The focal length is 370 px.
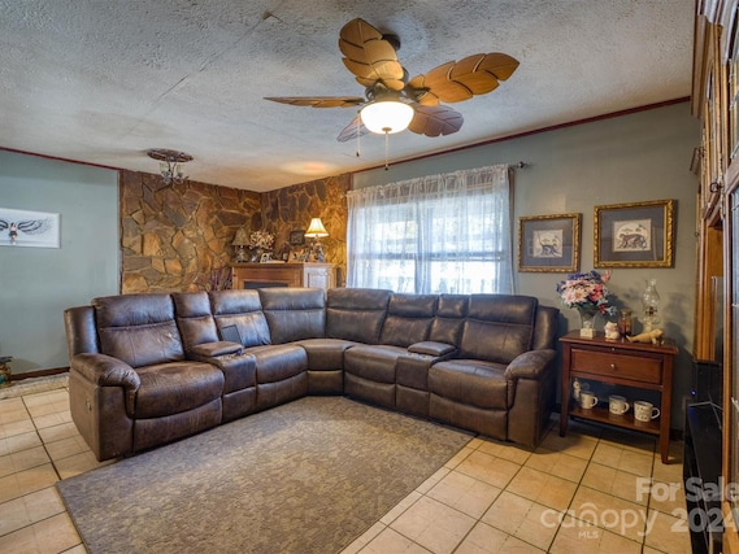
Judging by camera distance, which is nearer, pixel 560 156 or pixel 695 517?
pixel 695 517

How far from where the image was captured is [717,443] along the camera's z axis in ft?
5.03

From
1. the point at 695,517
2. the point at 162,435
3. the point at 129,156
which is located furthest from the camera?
the point at 129,156

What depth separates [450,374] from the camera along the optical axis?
2898 mm

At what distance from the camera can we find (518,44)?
6.96 ft

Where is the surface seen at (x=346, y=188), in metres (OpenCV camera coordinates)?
(-0.33, -1.19, 4.97)

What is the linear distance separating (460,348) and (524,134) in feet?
6.86

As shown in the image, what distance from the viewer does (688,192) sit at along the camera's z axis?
284 centimetres

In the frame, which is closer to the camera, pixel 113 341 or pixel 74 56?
pixel 74 56

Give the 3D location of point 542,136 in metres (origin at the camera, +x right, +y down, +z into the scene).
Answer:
(1.58, -1.28, 3.45)

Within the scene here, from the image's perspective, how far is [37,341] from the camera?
4.02m

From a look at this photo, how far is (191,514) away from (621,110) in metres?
4.04

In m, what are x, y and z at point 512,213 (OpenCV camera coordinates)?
(1.37, -0.61, 3.62)

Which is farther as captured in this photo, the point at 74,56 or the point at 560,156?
the point at 560,156

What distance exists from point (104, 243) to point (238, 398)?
10.0 ft

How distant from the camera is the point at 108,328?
286 centimetres

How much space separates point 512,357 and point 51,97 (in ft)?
13.4

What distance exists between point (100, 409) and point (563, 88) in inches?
148

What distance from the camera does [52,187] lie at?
4084mm

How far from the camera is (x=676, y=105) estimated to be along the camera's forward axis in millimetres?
2858

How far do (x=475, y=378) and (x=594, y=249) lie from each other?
1537 millimetres

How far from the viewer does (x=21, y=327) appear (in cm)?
391

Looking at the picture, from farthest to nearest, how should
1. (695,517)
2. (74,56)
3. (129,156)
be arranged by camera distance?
(129,156)
(74,56)
(695,517)
